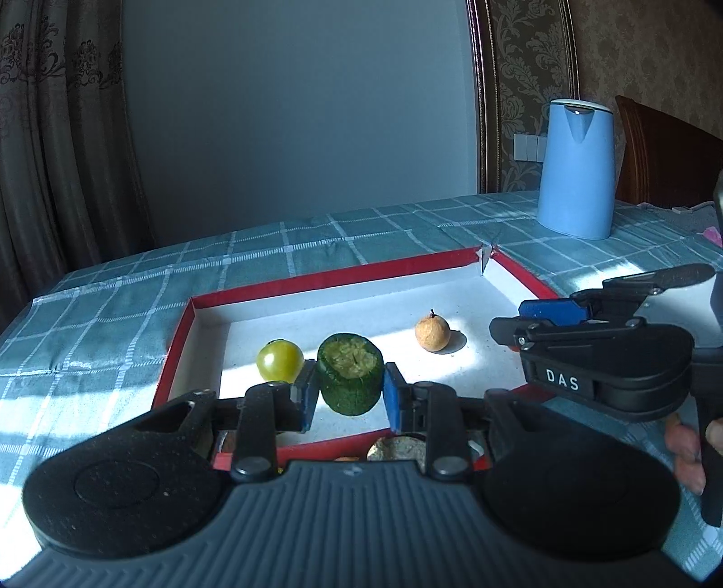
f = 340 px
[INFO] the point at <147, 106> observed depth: 92.8 cm
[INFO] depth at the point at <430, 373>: 24.1 cm
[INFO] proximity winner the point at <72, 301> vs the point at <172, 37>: the point at <72, 301>
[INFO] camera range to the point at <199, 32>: 82.3 cm
